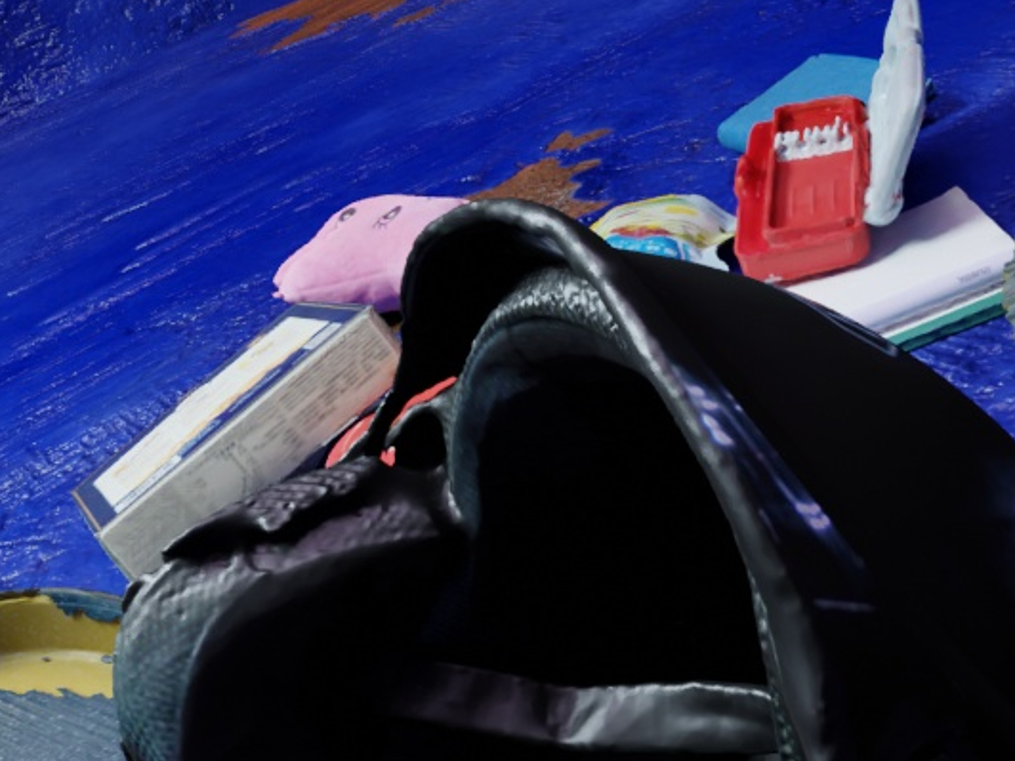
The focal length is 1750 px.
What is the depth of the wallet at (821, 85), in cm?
118.1
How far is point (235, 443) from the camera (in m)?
0.930
